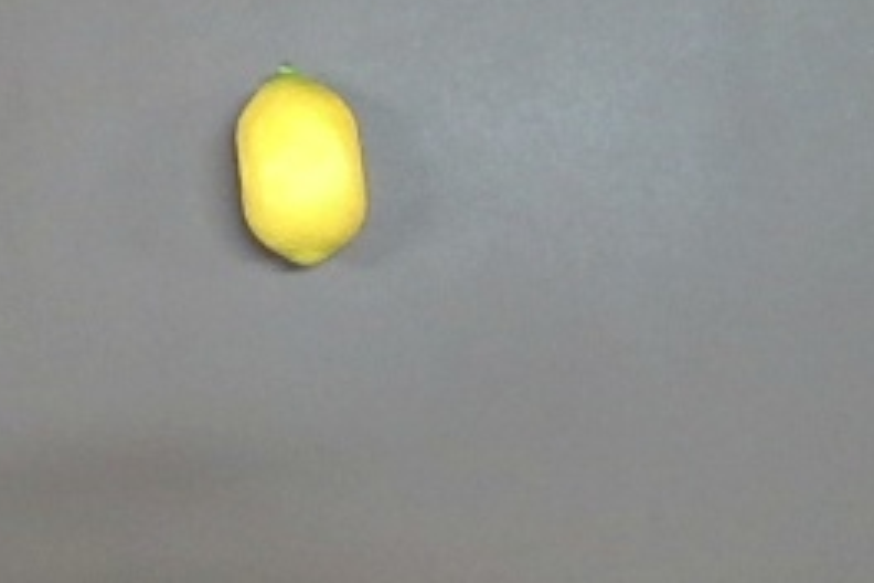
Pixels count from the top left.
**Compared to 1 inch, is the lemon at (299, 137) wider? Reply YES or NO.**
YES

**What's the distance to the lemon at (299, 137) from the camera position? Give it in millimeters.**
566 millimeters

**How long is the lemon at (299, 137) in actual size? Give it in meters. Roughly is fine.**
0.09 meters

